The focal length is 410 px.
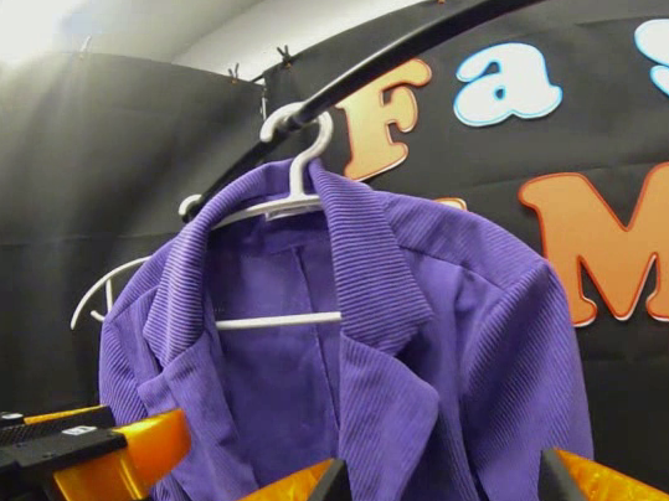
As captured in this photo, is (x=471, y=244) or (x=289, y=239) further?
(x=289, y=239)

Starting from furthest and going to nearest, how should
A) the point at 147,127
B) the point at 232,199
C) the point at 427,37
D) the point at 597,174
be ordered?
1. the point at 147,127
2. the point at 597,174
3. the point at 232,199
4. the point at 427,37

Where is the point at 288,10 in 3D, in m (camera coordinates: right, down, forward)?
(-0.240, -1.012, 1.225)

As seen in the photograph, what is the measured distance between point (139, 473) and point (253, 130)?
1.23 m

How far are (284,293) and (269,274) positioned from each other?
23mm

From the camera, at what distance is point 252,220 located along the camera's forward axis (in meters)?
0.35

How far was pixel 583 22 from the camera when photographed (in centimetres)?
62.0

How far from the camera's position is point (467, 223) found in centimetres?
29.8

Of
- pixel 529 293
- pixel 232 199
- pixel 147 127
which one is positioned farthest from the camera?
pixel 147 127

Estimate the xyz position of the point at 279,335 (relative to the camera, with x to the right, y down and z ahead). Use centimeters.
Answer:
(-5.1, 8.5, 35.0)

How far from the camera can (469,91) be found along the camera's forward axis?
79.2cm

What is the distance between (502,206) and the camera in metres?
0.73

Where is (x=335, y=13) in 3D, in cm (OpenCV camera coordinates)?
(-5.6, -87.7, 108.1)

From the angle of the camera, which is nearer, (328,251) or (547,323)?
(547,323)

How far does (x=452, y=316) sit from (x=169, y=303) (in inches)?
8.80

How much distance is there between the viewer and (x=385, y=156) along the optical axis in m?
0.93

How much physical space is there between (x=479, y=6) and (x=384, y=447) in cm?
32.5

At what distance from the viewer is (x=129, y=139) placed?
0.95 m

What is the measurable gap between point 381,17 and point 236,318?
3.413 feet

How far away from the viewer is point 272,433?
34.0 centimetres

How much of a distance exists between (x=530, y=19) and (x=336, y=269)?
2.863 feet

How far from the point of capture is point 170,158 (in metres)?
1.05

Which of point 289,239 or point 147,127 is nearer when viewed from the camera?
point 289,239
